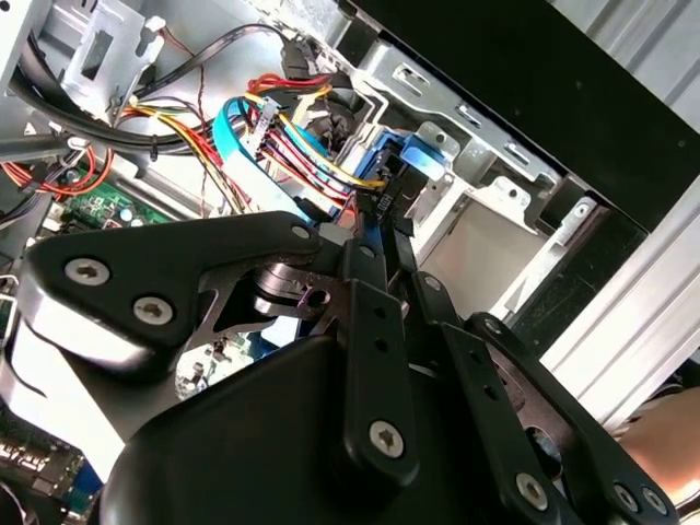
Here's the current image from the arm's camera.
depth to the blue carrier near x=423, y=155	16 cm
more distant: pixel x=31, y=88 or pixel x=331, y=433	pixel x=31, y=88
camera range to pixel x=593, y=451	9 cm
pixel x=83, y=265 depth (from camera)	7 cm
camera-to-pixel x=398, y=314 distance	9 cm
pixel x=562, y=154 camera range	15 cm
